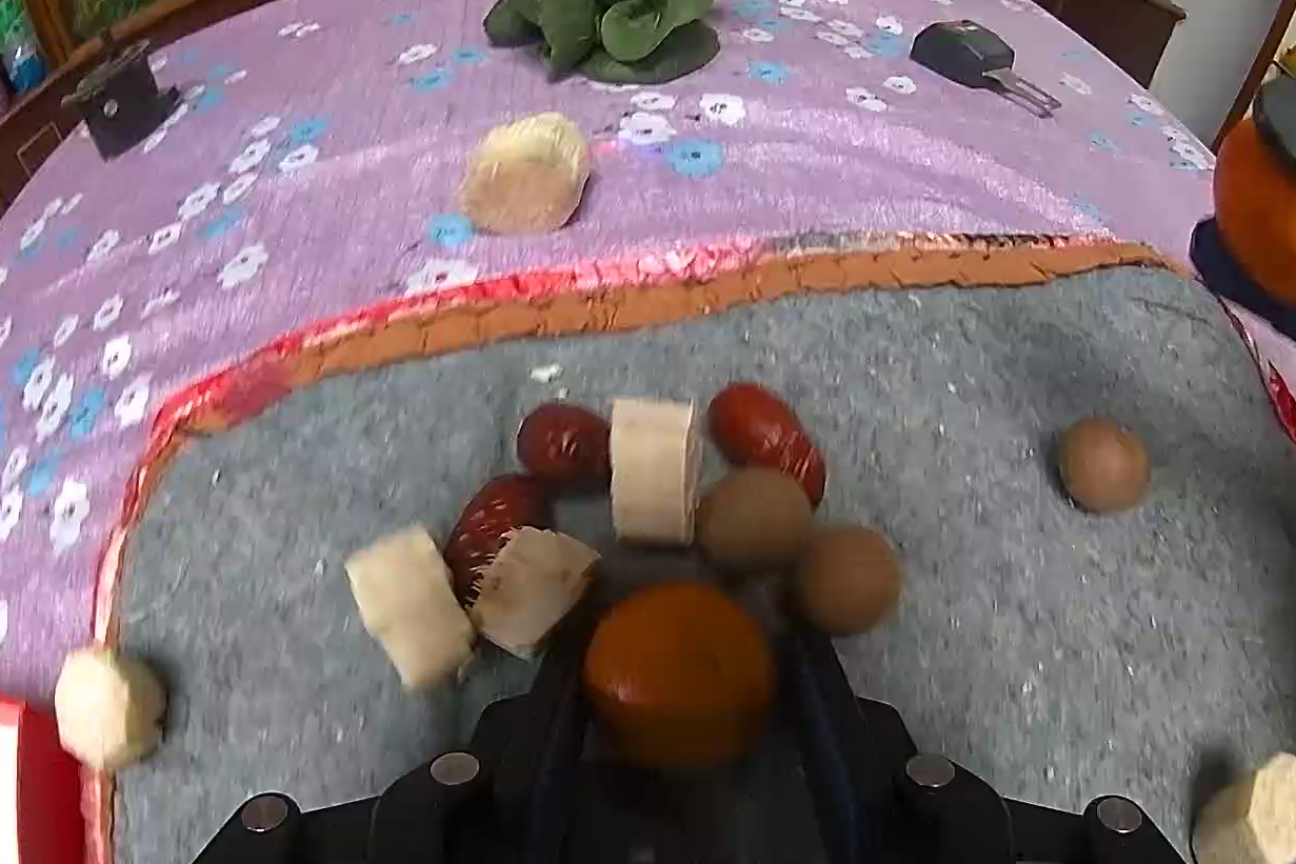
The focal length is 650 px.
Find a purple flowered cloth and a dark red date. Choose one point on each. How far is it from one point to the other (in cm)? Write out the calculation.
Purple flowered cloth: at (295, 195), depth: about 21.1 cm
Dark red date: at (564, 442), depth: about 12.7 cm
Offset across the image: about 17.8 cm
Depth offset = 21.1 - 12.7 = 8.4 cm
Distance = sqrt(offset across the image^2 + depth offset^2) = sqrt(17.8^2 + 8.4^2) = 19.7 cm
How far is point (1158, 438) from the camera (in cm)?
16.3
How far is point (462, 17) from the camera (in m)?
0.309
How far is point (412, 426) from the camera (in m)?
0.147
